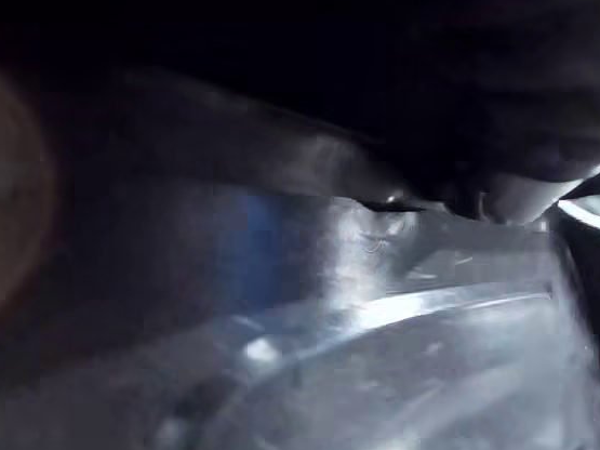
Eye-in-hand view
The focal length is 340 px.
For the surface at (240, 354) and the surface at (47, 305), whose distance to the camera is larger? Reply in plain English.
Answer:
It would be the surface at (240, 354).
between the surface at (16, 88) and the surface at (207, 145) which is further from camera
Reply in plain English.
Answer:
The surface at (207, 145), by depth.
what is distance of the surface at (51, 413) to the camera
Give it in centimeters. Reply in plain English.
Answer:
The camera is 7.5 cm from the surface at (51, 413).
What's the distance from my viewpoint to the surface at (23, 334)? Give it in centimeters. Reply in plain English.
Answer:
Around 7.6 cm.
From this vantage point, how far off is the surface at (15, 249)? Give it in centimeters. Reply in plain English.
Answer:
8.0 cm or so.
